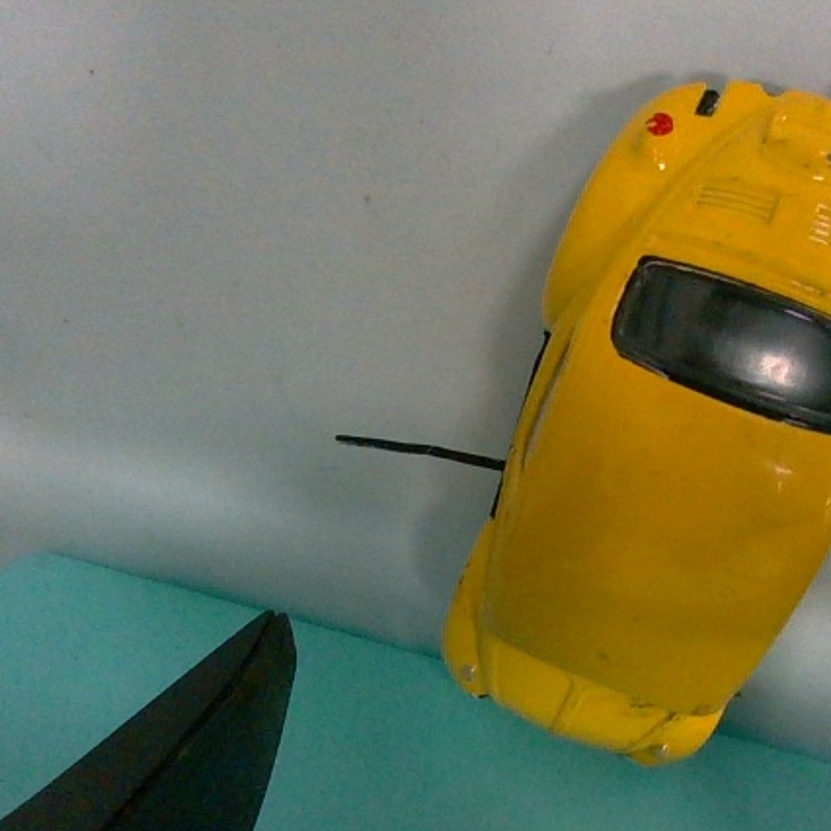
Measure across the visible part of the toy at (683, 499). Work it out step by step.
True size ≈ 9.0 cm
Edges: (598, 743), (823, 98)
Size in the image = √((823 − 598)² + (743 − 98)²) = 683 px
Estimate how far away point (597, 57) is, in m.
0.096
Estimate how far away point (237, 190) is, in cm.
11.8
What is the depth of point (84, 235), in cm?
12.9
